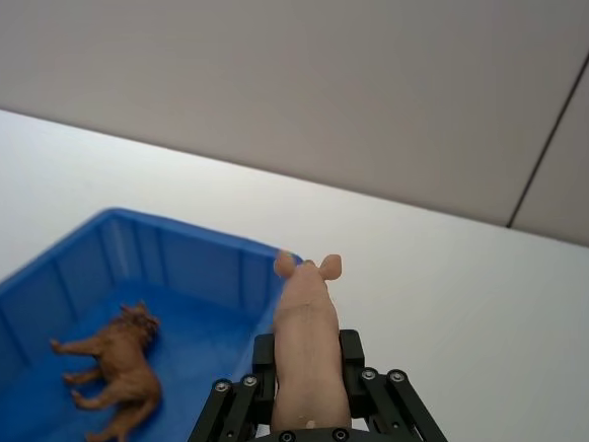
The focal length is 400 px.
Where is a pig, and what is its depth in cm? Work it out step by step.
Pixel: (305, 324)
Opposite edges: (275, 341), (338, 341)
Size in the image = 338 - 275 = 63 px
True size ≈ 2.5 cm
Depth = focal length * true size / size in the image = 400 * 2.5 / 63 = 15.9 cm
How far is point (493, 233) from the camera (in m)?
0.470
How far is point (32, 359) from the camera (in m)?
0.284
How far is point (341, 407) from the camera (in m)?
0.138
